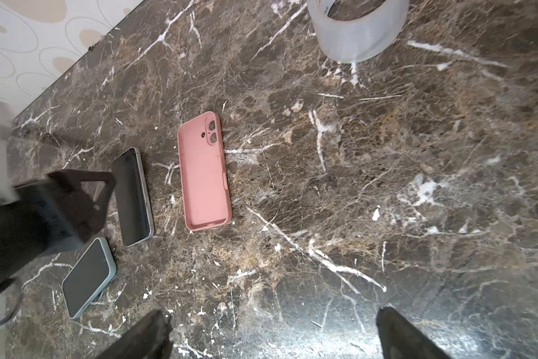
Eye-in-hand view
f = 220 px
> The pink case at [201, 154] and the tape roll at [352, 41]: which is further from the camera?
pink case
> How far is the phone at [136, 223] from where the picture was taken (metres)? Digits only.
0.35
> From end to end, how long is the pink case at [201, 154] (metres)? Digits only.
0.15
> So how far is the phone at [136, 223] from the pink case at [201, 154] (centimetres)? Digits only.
16
